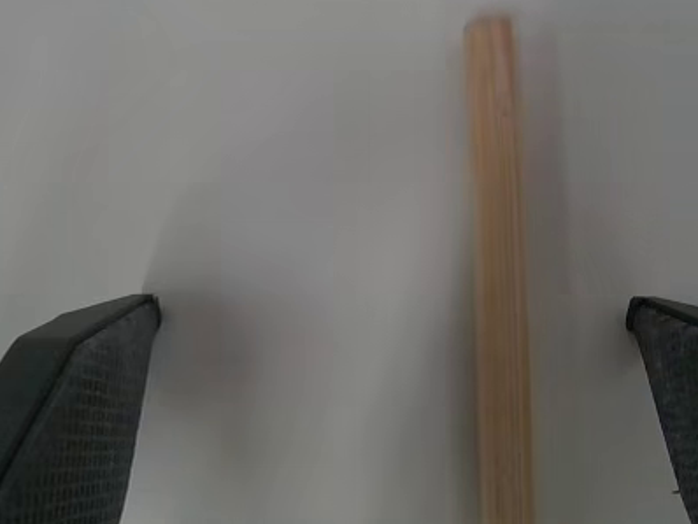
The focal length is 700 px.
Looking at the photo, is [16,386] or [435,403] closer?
[16,386]

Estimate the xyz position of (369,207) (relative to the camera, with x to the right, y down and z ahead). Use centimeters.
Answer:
(0.3, -0.8, 10.2)

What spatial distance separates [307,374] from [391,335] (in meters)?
0.01

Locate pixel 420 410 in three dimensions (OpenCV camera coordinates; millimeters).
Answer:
(10, 22, 102)

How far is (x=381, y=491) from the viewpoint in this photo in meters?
0.10

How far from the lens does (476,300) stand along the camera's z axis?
3.99 inches

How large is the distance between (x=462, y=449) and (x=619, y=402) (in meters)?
0.02

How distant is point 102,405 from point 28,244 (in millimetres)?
37

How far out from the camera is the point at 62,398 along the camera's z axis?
0.223 feet

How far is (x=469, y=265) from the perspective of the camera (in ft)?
0.33

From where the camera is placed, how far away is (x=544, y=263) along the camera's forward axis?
0.333 ft

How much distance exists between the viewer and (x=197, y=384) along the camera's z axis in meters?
0.10

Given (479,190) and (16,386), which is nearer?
(16,386)

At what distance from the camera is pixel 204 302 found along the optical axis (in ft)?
0.34

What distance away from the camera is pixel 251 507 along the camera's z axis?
102 millimetres

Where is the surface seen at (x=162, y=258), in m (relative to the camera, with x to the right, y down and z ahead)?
(-0.028, -0.001, 0.103)

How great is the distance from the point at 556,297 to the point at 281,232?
41 mm

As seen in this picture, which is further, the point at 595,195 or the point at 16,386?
the point at 595,195

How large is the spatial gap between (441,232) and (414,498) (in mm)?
39

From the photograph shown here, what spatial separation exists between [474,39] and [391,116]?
0.02 meters

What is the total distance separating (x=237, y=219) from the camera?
0.338 feet
